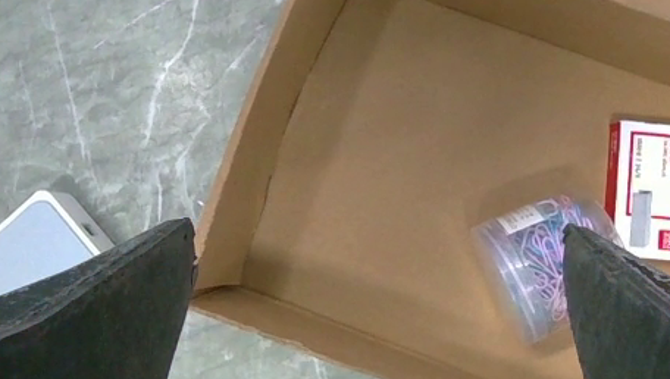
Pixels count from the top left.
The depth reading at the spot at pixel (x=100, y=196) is 13.8 inches.
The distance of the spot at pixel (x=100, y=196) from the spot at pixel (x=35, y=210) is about 1.3 inches.
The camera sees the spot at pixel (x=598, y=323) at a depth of 4.6 inches.
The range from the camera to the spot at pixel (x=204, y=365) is 13.3 inches.
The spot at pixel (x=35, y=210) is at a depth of 13.0 inches.
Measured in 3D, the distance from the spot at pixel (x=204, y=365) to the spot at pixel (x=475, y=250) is 5.9 inches.
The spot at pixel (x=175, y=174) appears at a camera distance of 13.7 inches.
